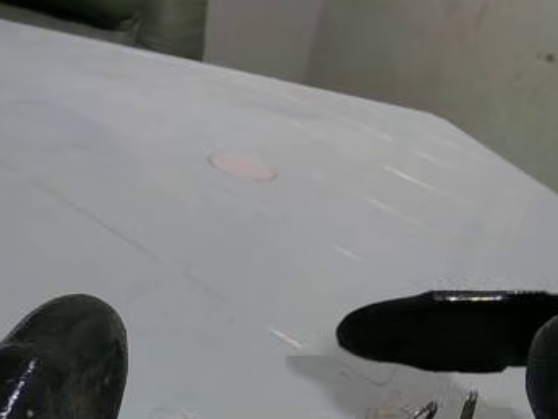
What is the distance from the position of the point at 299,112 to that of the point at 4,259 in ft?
1.59

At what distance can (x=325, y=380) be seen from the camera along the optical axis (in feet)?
0.84

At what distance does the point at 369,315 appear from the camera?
0.721ft

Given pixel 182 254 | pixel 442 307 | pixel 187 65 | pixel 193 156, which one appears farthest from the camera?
pixel 187 65

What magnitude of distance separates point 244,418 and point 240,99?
52.0 cm

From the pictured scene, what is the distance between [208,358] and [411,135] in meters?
0.58

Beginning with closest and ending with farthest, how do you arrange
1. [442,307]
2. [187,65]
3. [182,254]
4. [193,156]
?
1. [442,307]
2. [182,254]
3. [193,156]
4. [187,65]

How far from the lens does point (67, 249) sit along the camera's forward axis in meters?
0.30

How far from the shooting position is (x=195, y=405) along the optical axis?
0.22m

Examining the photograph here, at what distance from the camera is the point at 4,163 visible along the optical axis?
1.235 feet

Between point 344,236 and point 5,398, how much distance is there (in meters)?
0.35

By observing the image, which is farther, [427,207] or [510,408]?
[427,207]

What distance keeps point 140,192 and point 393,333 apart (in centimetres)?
21.5

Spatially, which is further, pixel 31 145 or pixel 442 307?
pixel 31 145

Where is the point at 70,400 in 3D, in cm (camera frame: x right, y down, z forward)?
(-2.5, 2.3, 7.6)

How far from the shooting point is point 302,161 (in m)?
0.55

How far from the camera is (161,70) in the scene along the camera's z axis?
0.73m

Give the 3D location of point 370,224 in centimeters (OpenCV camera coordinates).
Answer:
(6.3, 1.1, 44.9)

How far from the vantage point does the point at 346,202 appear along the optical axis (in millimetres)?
481

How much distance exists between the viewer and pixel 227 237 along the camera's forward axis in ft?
1.19

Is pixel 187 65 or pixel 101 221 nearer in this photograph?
pixel 101 221

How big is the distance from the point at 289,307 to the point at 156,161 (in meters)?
0.19

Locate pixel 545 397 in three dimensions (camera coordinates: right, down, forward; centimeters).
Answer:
(4.1, 2.9, 9.8)
